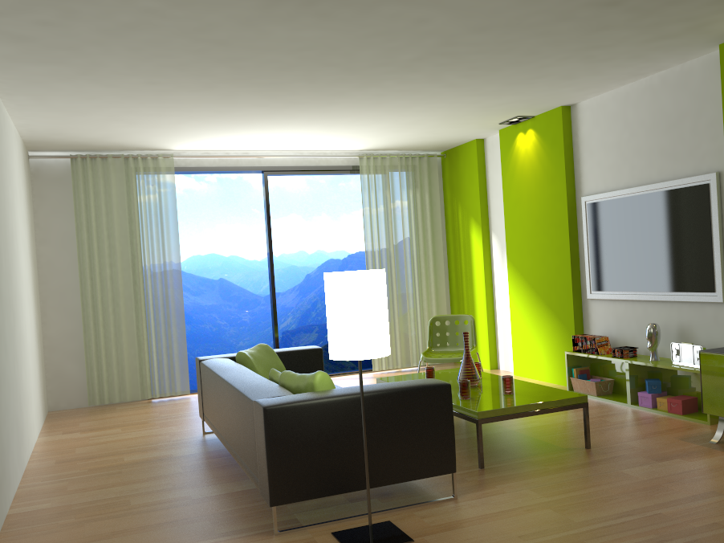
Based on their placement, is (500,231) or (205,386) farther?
(500,231)

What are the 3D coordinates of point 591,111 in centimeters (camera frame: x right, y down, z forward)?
(205, -143, 634)

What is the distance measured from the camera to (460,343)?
6703 millimetres

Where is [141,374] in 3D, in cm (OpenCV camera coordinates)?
(-232, 109, 755)

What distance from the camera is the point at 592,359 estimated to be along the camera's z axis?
254 inches

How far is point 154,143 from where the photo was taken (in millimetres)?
7200

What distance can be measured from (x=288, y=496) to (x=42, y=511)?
5.27 feet

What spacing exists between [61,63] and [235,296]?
391 inches

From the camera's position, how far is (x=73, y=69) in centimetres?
460

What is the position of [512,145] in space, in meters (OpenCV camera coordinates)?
(1.56, -1.30, 7.38)

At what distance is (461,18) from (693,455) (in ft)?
9.60

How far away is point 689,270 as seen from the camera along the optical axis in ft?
17.5

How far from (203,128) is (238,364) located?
99.8 inches

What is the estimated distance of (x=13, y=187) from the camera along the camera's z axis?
5.60 meters

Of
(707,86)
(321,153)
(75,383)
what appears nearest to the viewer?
(707,86)

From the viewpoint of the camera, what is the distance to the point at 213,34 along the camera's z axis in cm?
409

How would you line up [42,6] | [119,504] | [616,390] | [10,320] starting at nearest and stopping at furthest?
[42,6]
[119,504]
[10,320]
[616,390]

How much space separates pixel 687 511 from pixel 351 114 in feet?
14.2

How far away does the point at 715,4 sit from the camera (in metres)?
4.07

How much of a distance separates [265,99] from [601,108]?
2.91m

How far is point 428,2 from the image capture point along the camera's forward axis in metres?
3.79

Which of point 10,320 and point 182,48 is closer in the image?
point 182,48

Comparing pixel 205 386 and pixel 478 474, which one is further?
pixel 205 386
